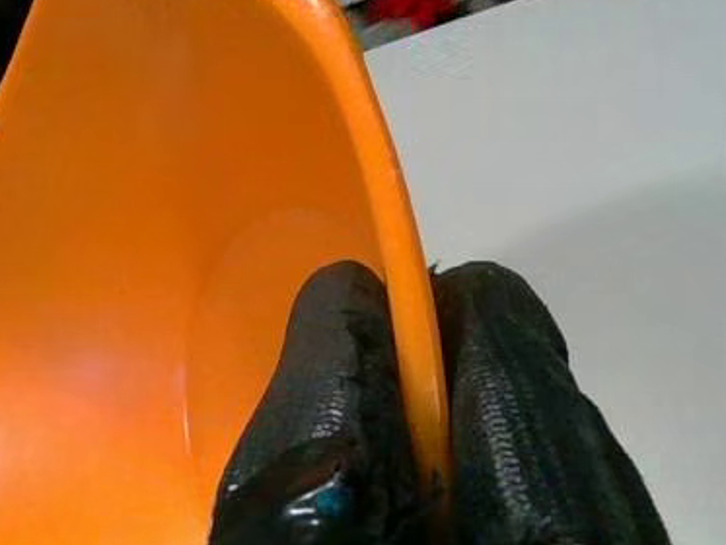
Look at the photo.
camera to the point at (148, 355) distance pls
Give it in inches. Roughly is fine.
The camera is 8 inches from the point at (148, 355).
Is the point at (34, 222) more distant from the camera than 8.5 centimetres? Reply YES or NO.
YES
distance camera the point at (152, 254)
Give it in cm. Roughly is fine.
Around 18 centimetres.
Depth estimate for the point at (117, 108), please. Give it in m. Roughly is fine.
It's roughly 0.16 metres from the lens.
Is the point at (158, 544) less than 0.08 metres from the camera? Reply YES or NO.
NO
